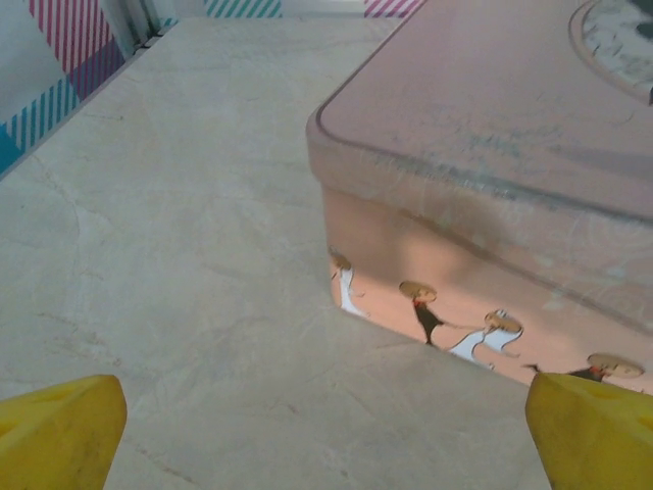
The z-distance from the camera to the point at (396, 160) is 10 cm.
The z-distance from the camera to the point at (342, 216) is 13 cm.
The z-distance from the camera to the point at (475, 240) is 11 cm.
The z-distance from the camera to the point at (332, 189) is 12 cm.
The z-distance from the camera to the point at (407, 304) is 14 cm.
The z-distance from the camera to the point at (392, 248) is 13 cm.
